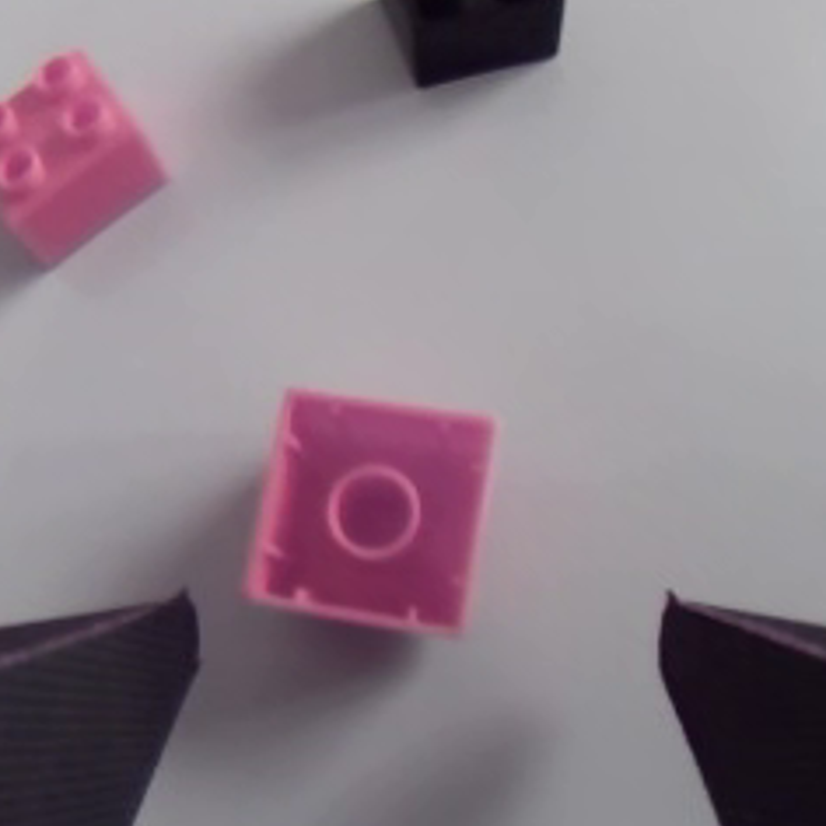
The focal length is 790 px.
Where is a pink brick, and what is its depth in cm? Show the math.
Position in the image: (376, 484)
Endpoints: (352, 622), (390, 405)
Apparent span = √((390 − 352)² + (622 − 405)²) = 220 px
Physical span ≈ 3.2 cm
Distance from the camera = focal length × physical span ÷ apparent span = 790 × 3.2 ÷ 220 = 11.5 cm
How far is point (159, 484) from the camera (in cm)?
13.5
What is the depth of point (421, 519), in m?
0.113
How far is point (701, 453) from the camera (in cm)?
13.3
